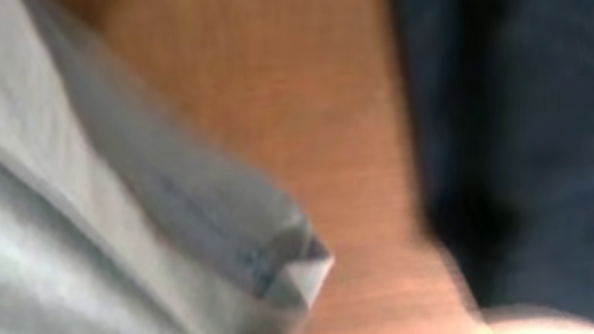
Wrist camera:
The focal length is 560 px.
The camera is separated from the surface at (536, 31) by 0.209 m.
Along the camera's viewing axis, the surface at (284, 68) is 0.220 m out.
The surface at (102, 21) appears at a camera distance of 0.219 m.
The actual distance between the surface at (284, 68) and the surface at (102, 21) is close to 0.076 m.
The actual distance between the surface at (403, 54) and the surface at (589, 321) is close to 0.126 m.
The actual distance between the surface at (539, 169) and the surface at (362, 284) is close to 0.079 m.
